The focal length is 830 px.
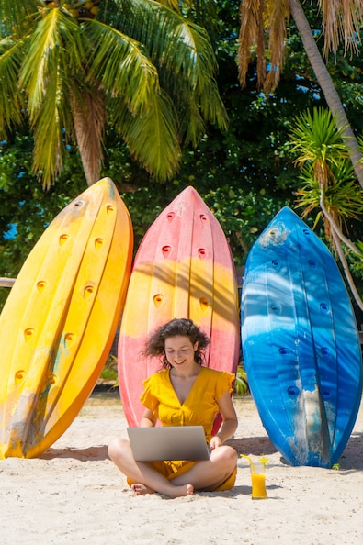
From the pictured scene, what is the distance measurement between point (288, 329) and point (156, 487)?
2111 millimetres

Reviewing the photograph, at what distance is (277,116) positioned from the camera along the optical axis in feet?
39.7

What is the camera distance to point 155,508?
411 cm

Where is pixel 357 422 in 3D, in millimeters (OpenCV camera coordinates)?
(1751, 1499, 8247)

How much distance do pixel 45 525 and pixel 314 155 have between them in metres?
4.56

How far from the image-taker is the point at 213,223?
724 cm

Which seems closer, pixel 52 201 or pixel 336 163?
pixel 336 163

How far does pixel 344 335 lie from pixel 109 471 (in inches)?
78.4

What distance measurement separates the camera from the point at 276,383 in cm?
591

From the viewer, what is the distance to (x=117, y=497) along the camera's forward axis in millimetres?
4494

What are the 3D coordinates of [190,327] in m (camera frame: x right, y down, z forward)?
(0.05, 0.30, 4.57)

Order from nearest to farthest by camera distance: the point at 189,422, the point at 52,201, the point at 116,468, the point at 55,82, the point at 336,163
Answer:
1. the point at 189,422
2. the point at 116,468
3. the point at 336,163
4. the point at 55,82
5. the point at 52,201

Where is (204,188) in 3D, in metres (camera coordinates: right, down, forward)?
(0.33, -1.21, 11.90)

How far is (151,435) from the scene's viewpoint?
167 inches

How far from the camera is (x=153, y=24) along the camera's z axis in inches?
414

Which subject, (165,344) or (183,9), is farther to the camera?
(183,9)

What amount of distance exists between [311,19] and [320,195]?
5492 mm

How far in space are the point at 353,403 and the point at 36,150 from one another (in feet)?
19.2

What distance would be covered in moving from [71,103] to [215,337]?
17.8 ft

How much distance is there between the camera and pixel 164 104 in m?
10.4

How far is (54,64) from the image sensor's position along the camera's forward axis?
978cm

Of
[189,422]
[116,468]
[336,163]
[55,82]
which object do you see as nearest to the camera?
[189,422]
